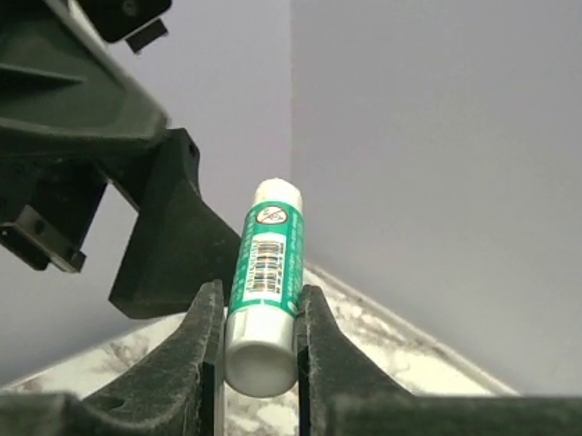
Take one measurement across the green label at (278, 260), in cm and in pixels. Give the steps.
Physical size ≈ 1.7 cm
Edge pixels: (239, 255), (301, 264)
Apparent size = √((301 − 239)² + (264 − 255)²) = 63 px
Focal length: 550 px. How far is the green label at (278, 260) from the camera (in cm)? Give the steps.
Distance from the camera = focal length × physical size / apparent size = 550 × 1.7 / 63 = 14.8 cm
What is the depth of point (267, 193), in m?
0.176
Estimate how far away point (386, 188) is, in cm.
82.0
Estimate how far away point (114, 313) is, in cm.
84.8
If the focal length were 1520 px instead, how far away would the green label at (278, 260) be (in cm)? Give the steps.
Distance from the camera = focal length × physical size / apparent size = 1520 × 1.7 / 63 = 41.0 cm
